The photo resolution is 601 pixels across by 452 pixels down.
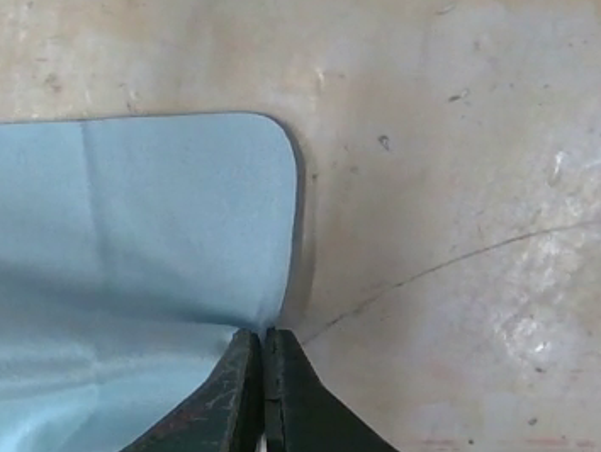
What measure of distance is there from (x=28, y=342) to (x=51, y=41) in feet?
0.225

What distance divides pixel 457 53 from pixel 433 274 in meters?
0.047

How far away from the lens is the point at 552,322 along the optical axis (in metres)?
0.145

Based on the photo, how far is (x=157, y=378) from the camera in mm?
149

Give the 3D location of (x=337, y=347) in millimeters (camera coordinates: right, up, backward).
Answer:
(8, -28, -154)

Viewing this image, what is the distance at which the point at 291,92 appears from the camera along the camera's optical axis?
0.145 m

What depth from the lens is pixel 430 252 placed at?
0.147 m

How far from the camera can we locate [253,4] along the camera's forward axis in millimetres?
142

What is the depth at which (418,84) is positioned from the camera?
14.0 centimetres

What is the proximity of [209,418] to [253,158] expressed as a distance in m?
0.070

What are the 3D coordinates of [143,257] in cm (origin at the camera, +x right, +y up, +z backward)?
(-3.7, -0.7, -15.4)

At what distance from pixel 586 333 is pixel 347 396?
5.5 cm

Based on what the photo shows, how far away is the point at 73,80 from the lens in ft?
0.496

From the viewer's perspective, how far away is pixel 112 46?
14.8 cm

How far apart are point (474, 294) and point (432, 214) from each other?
20mm

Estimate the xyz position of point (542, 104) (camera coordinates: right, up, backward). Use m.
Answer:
(0.049, 0.025, -0.137)

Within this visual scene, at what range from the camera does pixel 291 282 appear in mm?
153

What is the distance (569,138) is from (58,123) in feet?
0.369
